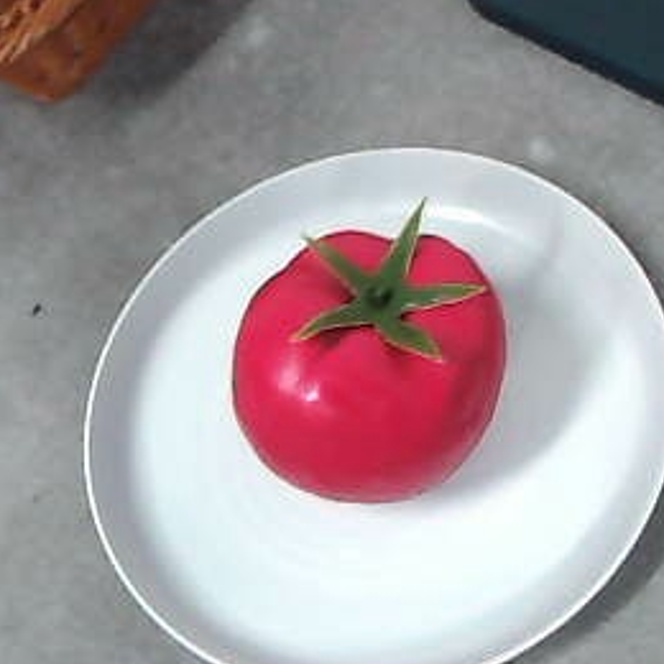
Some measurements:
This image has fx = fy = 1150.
[request] Which sits closer to the camera, the plate @ (x=307, y=596) or the tomato @ (x=369, y=348), in this frame?
[reply] I'd say the tomato.
[request] What would you say the width of the tomato @ (x=369, y=348) is?
[reply] I'd put it at 8.3 cm.
